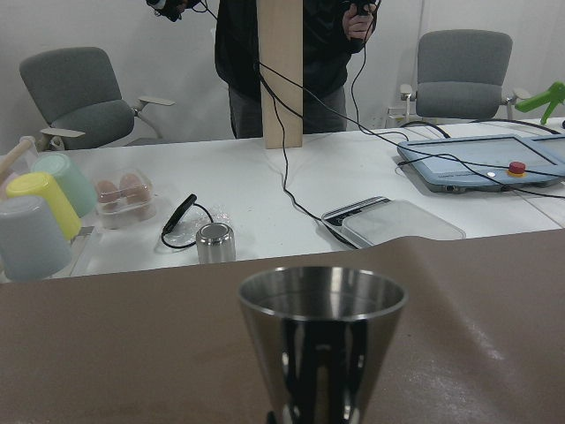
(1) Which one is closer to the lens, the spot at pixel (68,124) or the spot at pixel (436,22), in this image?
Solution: the spot at pixel (68,124)
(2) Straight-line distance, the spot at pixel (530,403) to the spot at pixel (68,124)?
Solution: 73.5 in
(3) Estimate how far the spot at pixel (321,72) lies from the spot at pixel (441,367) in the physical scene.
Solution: 40.0 in
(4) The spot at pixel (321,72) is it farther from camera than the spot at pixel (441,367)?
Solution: yes
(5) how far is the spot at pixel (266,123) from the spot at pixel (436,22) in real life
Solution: 67.5 in
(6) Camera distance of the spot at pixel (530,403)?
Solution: 12.0 in
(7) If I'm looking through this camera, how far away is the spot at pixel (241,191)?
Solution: 33.3 in
